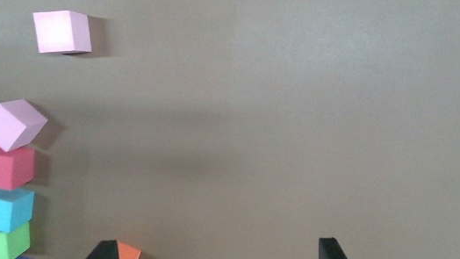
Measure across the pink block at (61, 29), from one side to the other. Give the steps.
True size ~ 6.5 cm
Edges: (60, 10), (63, 52)
Size in the image = sqrt((63 - 60)**2 + (52 - 10)**2) = 42 px
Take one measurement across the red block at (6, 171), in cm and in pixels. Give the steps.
True size ~ 6.3 cm
Edges: (6, 152), (6, 189)
Size in the image = 189 - 152 = 37 px
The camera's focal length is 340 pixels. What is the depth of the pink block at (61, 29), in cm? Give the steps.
Depth = focal length * true size / size in the image = 340 * 6.5 / 42 = 52.6 cm
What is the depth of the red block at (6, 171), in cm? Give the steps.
Depth = focal length * true size / size in the image = 340 * 6.3 / 37 = 57.9 cm
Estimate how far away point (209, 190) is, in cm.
62.7
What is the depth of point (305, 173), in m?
0.609
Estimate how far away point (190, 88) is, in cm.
59.6
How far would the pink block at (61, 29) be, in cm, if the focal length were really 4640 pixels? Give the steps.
Depth = focal length * true size / size in the image = 4640 * 6.5 / 42 = 718.1 cm
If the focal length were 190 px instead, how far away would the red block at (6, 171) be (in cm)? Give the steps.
Depth = focal length * true size / size in the image = 190 * 6.3 / 37 = 32.4 cm
